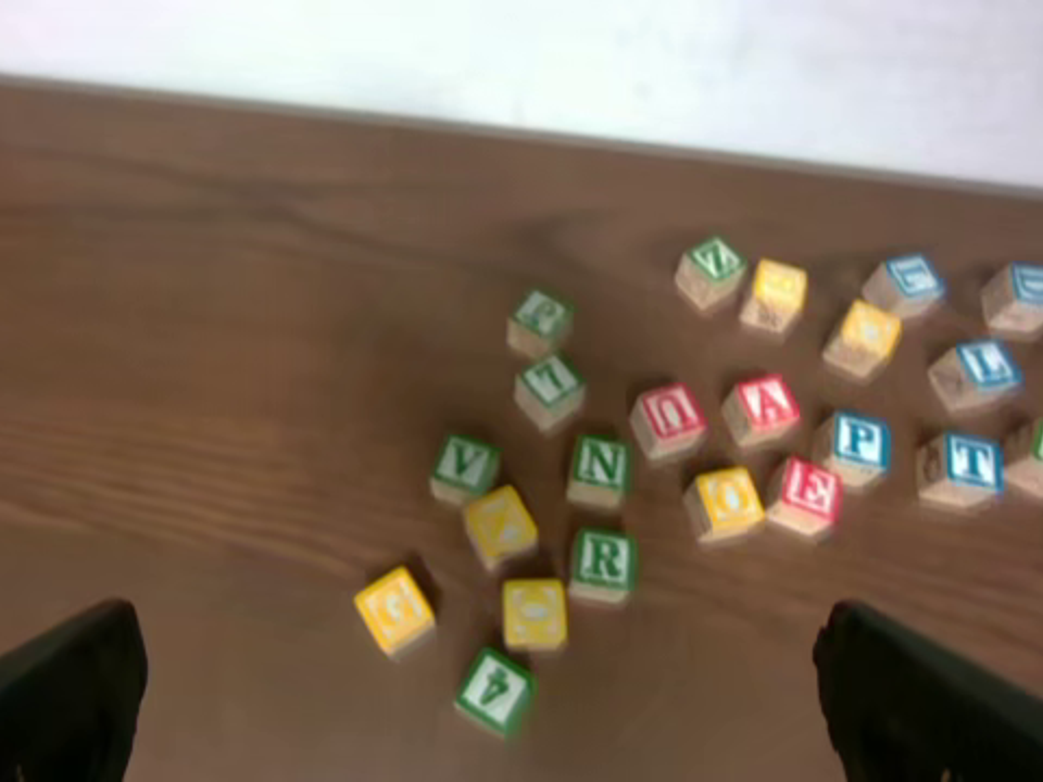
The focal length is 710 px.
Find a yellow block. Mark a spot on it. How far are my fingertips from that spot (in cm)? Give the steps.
Where the fingertips would meet: at (467, 641), depth ≈ 9.5 cm
Yellow block: at (535, 596), depth ≈ 35.6 cm
Ahead = object depth − fingertip depth = 35.6 − 9.5 = 26.1 cm
Right of the fingertips ≈ 3.2 cm
Down from the fingertips ≈ 6.9 cm
Total distance = √(ahead² + right² + down²) = √(26.1² + 3.2² + 6.9²) = 27.2 cm
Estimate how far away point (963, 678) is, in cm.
7.0
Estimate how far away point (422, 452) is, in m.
0.424
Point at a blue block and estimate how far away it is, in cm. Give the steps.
Position in the image: (974, 455)
Opposite edges: (946, 462), (1002, 462)
Size in pixels = 1002 − 946 = 56 px
True size ≈ 3.2 cm
Distance from the camera = focal length × true size ÷ size in pixels = 710 × 3.2 ÷ 56 = 40.6 cm
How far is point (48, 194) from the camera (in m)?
0.519
